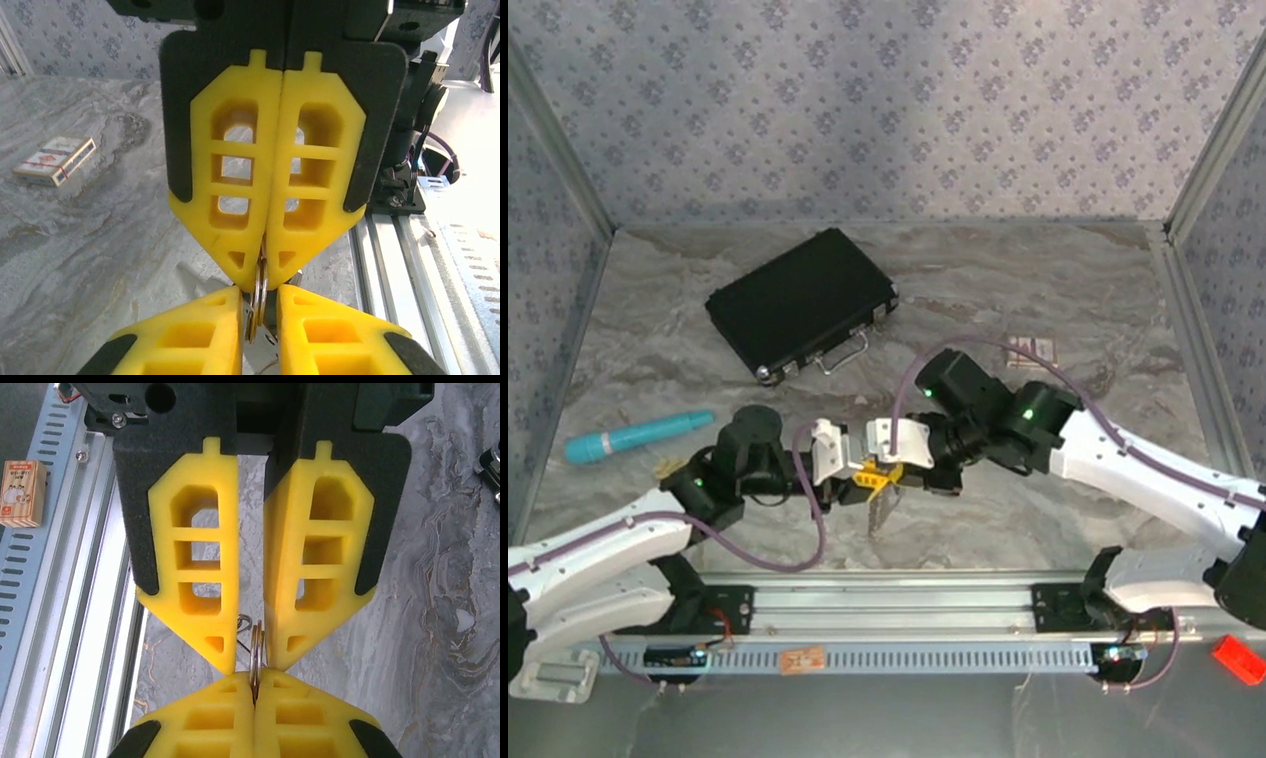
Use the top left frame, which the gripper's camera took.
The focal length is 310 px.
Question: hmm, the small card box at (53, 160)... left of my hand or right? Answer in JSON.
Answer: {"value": "left"}

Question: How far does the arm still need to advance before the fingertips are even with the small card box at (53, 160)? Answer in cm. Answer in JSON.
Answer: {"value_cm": 29.9}

